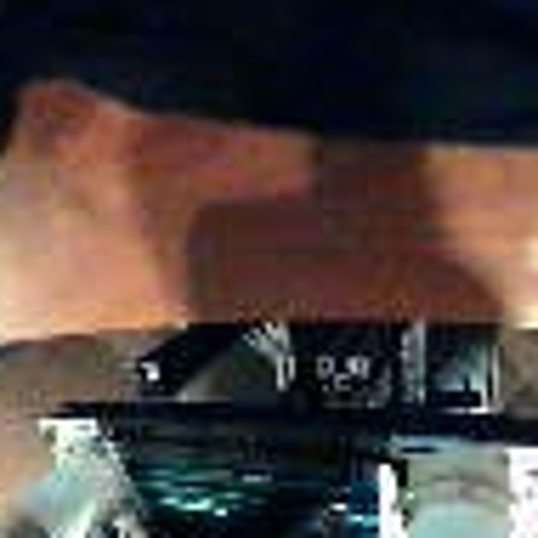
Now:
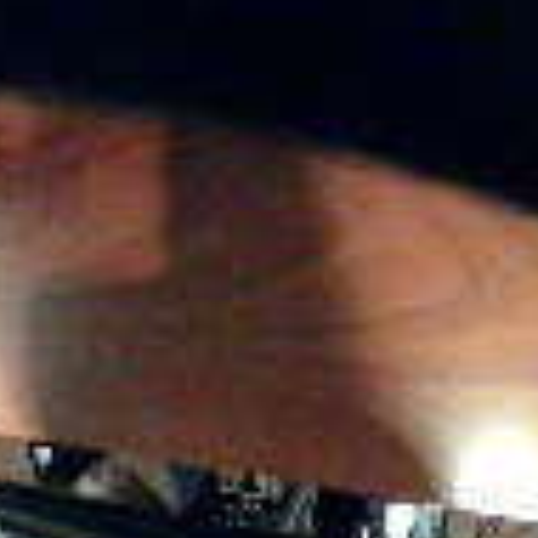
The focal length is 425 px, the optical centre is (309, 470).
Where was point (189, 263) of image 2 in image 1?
[331, 171]
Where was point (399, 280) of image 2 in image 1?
[471, 175]
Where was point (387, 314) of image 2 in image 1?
[465, 196]
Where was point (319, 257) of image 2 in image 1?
[421, 163]
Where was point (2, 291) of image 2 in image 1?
[165, 204]
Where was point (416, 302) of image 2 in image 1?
[482, 188]
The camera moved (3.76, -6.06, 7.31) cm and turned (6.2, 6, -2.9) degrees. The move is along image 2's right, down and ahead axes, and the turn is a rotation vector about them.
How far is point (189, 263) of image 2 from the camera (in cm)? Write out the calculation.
In image 1: (331, 171)
Lens distortion: too large to triangulate
Depth ≈ 13.0 cm
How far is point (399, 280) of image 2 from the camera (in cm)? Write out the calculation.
In image 1: (471, 175)
Lens distortion: too large to triangulate
Depth ≈ 11.3 cm
